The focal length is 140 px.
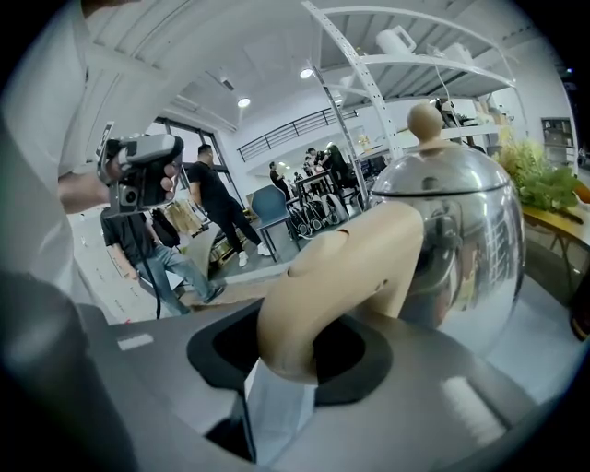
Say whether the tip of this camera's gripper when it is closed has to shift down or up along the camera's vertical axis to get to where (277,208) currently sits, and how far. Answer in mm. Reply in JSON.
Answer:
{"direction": "up", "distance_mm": 343}

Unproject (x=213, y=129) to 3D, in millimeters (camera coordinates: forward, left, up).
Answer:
(4844, 3454, 4510)

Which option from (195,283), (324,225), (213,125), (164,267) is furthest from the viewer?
(213,125)

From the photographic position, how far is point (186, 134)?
3.70 meters

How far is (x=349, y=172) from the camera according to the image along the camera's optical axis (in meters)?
2.32

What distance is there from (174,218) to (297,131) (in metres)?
5.95

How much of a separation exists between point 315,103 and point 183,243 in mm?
7210

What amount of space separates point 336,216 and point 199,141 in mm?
5931

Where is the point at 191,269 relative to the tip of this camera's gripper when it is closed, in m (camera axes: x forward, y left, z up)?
(1.274, 1.154, -0.379)

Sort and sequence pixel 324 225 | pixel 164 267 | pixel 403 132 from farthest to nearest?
pixel 324 225
pixel 164 267
pixel 403 132

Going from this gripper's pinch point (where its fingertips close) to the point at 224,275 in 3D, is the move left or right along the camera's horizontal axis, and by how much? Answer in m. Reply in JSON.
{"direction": "left", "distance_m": 0.953}

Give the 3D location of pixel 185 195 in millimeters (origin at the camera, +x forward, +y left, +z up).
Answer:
(3421, 3082, 1053)

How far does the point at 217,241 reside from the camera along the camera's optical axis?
2250 millimetres

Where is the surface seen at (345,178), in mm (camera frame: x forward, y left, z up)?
(2423, -988, 1005)

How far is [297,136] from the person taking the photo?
222.21 inches

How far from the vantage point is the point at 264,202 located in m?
1.73

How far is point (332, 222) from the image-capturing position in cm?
185.6

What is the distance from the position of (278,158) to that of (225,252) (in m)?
5.38

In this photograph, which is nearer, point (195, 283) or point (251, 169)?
point (195, 283)

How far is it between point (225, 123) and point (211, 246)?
6240 millimetres

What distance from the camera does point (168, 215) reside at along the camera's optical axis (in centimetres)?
244.6

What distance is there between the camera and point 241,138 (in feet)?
19.23

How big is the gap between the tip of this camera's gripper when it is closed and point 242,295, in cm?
157.4

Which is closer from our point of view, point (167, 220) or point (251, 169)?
point (167, 220)

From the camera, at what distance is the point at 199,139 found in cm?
433.1

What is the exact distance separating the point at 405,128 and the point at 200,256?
2.71m

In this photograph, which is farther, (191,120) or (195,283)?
(191,120)
